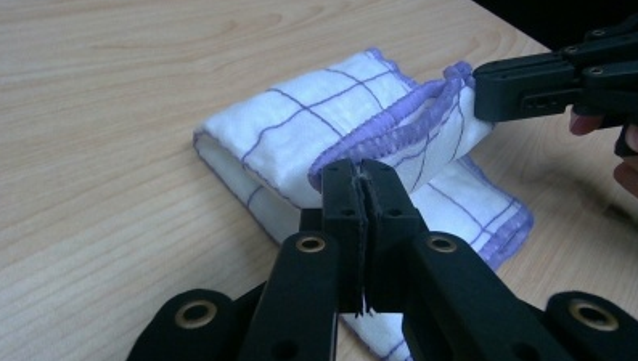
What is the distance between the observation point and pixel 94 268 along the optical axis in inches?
5.26

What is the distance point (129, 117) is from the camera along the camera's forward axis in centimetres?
18.3

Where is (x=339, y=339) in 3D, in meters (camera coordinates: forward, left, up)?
(0.137, -0.008, -0.063)

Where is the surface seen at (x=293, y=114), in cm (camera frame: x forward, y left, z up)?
(17.0, 1.2, 3.2)

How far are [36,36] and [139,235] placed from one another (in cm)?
15.2

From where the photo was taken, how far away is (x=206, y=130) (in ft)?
0.54

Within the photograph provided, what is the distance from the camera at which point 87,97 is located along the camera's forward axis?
0.18 meters

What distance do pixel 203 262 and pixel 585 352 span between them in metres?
0.13

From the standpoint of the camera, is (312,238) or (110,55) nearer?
(312,238)

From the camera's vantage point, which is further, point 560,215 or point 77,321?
point 560,215

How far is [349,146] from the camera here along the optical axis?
0.13 m

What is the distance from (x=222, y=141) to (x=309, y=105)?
4.8cm

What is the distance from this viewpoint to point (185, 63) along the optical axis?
8.69 inches

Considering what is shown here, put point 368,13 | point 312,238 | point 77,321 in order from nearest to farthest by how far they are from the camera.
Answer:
point 312,238 < point 77,321 < point 368,13

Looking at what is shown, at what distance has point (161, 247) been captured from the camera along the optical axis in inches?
5.69

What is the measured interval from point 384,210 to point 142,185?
0.12m

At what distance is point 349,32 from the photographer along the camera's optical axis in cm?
29.6

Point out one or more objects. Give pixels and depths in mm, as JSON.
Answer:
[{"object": "towel", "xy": [304, 130], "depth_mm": 166}]
